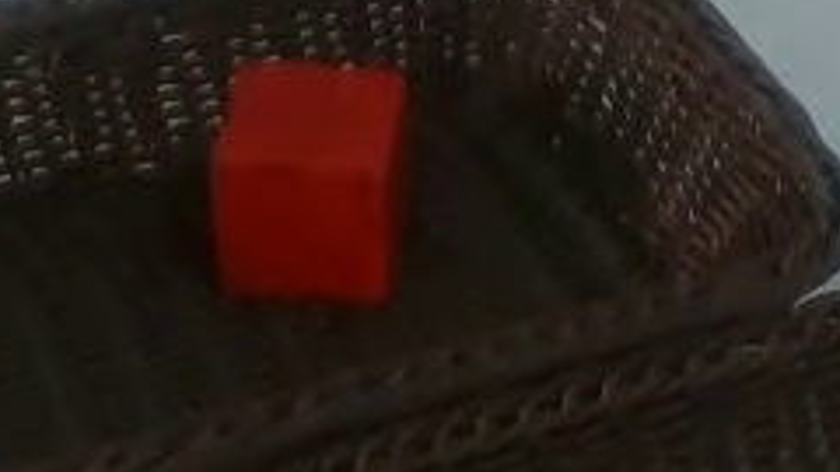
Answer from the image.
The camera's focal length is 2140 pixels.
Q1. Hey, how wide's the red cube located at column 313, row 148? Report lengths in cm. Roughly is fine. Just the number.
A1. 5

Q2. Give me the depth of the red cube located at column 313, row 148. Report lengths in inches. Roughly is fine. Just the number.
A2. 23

